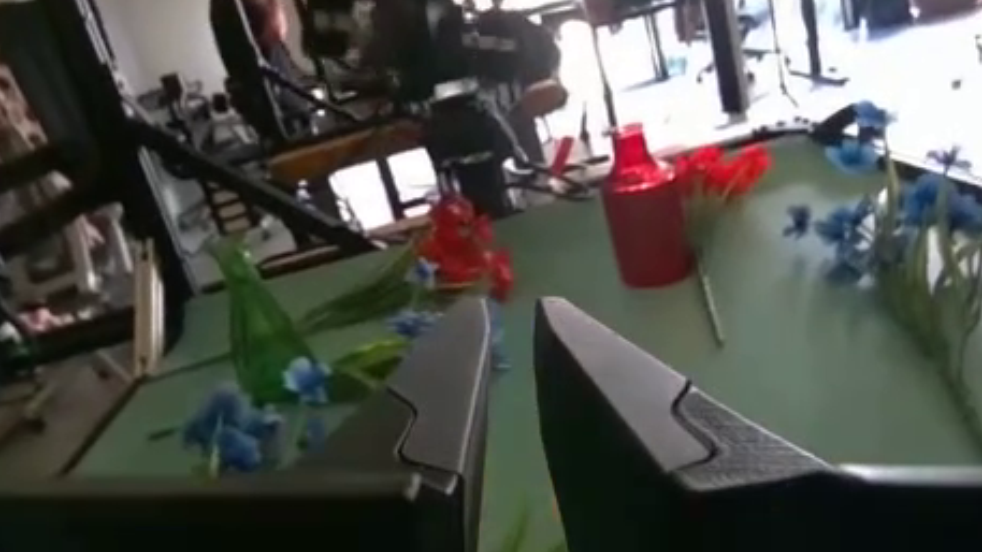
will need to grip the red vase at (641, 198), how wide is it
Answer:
5.8 cm
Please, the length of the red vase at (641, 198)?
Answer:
12.8 cm
